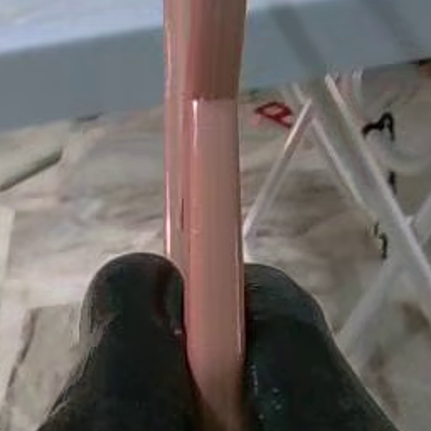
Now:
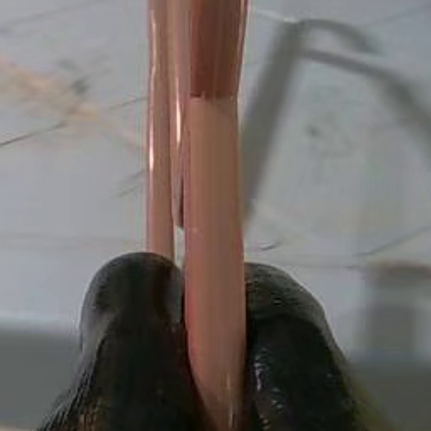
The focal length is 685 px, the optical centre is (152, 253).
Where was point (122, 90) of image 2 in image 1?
out of view
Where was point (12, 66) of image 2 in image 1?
out of view
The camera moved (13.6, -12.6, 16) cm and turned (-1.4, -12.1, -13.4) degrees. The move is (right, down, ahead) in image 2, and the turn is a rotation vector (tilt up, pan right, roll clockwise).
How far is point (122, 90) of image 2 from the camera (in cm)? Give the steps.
In image 1: out of view, so can't triangulate
Estimated depth: about 25.5 cm
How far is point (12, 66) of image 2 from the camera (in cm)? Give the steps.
In image 1: out of view, so can't triangulate
Estimated depth: about 28.2 cm
